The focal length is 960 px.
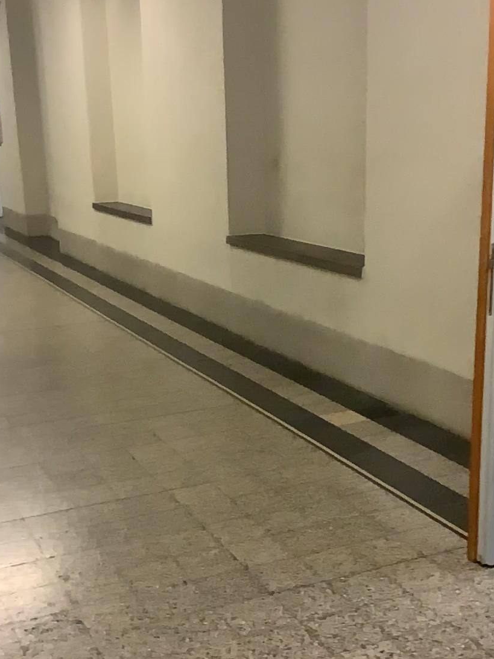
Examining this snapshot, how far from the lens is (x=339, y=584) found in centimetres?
314

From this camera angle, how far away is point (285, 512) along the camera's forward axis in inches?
147

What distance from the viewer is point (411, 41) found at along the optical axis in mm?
4631

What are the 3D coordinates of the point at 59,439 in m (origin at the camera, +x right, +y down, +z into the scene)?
(-0.89, 0.52, 4.54)

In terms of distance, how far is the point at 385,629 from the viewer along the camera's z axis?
9.34ft

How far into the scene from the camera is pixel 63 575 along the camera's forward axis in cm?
324

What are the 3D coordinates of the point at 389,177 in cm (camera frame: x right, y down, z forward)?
(72, -77, 495)

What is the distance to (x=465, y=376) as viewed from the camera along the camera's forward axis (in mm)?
4396

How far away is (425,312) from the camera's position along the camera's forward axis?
15.5ft

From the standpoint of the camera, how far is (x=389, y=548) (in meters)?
3.39

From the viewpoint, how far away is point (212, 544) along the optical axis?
3.47m
